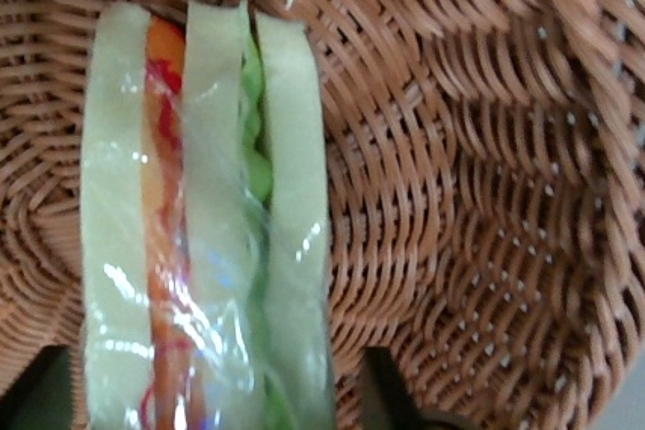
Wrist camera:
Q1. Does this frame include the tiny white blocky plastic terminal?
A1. No

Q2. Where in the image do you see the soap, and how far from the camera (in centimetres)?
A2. No soap in view, so I can't say.

